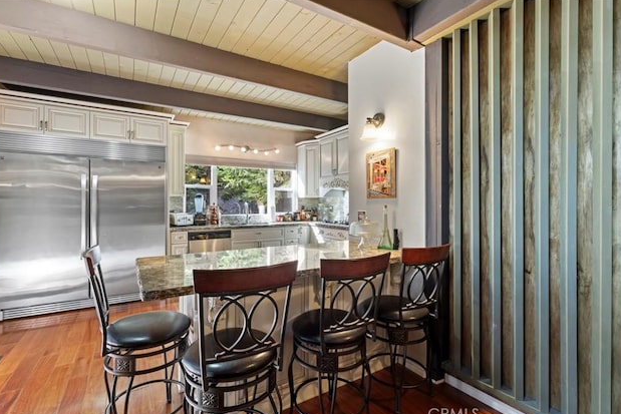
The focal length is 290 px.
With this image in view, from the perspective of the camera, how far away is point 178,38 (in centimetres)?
261

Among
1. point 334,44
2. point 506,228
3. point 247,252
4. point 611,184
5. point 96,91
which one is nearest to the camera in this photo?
point 611,184

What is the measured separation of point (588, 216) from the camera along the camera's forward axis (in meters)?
1.48

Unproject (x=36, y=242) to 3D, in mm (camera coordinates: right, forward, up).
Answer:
(-3051, 3251, -393)

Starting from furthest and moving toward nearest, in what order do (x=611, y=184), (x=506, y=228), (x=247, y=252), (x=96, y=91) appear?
(x=96, y=91), (x=247, y=252), (x=506, y=228), (x=611, y=184)

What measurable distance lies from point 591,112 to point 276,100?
138 inches

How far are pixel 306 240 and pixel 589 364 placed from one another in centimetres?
401

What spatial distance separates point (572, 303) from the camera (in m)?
1.51

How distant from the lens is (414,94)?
234 cm

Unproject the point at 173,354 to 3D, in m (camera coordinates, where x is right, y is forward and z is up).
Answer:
(-1.18, 2.51, -1.27)

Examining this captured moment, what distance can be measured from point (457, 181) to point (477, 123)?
0.40 metres

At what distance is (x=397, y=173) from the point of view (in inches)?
97.9

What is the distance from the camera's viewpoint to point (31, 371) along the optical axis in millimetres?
2226

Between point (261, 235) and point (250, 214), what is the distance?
2.76 feet

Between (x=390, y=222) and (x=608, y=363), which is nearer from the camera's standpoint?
(x=608, y=363)

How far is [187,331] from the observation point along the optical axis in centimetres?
162

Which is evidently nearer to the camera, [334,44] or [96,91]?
[334,44]

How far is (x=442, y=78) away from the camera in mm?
2125

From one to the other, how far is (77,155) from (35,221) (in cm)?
84

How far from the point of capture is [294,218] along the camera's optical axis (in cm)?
558

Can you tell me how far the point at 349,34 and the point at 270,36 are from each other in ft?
2.31

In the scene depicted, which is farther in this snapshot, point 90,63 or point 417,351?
point 90,63

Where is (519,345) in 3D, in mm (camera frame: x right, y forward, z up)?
(1237, 1728, -821)
